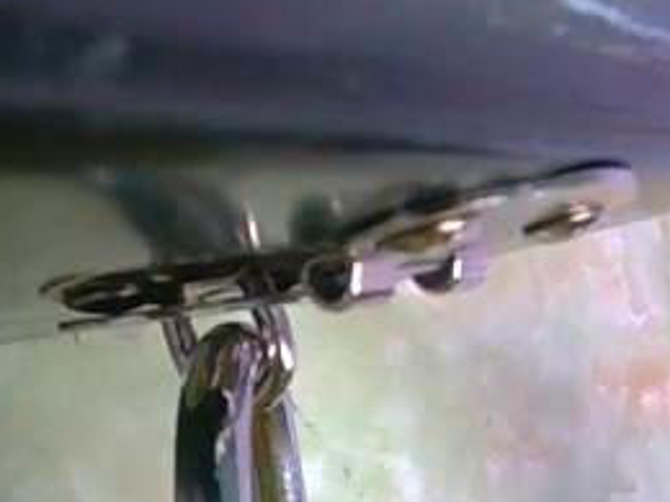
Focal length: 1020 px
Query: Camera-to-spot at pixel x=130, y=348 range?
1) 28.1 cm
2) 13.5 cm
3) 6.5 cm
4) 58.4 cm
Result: 2) 13.5 cm
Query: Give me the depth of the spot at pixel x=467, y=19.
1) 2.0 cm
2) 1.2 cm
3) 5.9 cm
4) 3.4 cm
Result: 3) 5.9 cm
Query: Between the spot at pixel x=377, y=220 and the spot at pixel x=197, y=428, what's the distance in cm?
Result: 1.8 cm
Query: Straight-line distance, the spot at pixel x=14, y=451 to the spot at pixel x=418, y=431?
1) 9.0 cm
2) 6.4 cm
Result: 1) 9.0 cm
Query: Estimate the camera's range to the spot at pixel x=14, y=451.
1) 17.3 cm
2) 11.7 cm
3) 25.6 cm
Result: 2) 11.7 cm
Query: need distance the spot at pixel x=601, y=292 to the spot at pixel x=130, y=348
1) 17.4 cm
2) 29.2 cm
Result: 1) 17.4 cm
